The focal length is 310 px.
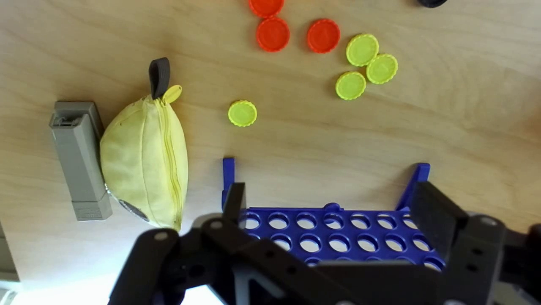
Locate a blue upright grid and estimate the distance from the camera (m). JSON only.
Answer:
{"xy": [322, 232], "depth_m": 0.369}

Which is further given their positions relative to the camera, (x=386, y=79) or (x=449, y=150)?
(x=449, y=150)

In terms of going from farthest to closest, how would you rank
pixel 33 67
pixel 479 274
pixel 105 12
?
1. pixel 33 67
2. pixel 105 12
3. pixel 479 274

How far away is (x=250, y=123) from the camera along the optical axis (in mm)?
357

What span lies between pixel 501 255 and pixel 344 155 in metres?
0.316

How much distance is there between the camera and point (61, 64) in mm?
307

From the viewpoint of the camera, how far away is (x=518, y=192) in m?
0.470

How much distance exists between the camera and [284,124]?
36.9cm

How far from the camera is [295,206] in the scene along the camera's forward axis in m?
0.467

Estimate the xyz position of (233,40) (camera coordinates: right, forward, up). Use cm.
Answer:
(-3.8, 29.9, 11.0)

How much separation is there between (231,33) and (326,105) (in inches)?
5.14

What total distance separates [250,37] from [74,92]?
0.640ft

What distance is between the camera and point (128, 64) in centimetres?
31.0

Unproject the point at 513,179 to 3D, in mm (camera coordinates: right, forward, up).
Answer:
(348, 450, -36)

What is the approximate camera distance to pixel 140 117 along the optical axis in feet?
1.015

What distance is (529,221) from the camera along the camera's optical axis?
1.708ft

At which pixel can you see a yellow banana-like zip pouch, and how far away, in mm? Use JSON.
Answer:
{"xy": [143, 161], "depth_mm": 334}

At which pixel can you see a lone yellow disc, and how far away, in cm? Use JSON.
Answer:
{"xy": [241, 113], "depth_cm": 34.9}

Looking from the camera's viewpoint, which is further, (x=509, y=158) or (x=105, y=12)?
(x=509, y=158)

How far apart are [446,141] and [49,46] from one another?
17.82 inches
